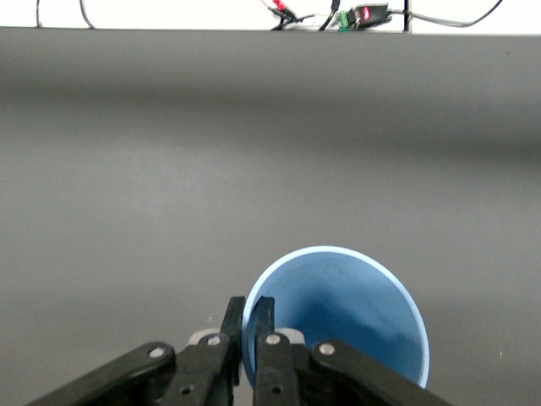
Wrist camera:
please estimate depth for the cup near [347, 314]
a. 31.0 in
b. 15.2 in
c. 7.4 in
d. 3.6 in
c
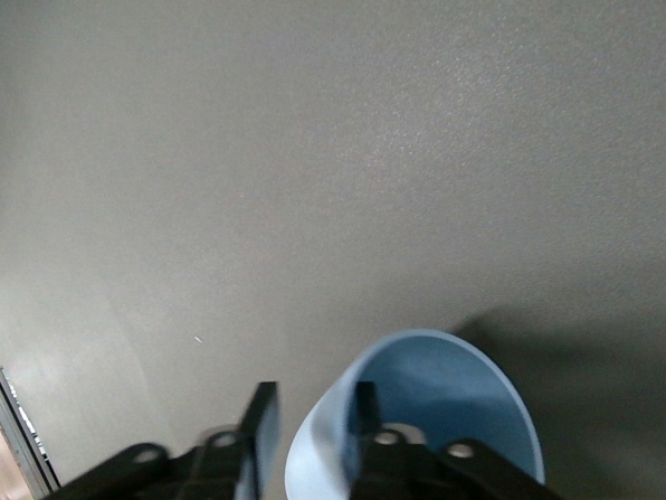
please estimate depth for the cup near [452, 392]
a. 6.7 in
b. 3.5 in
a
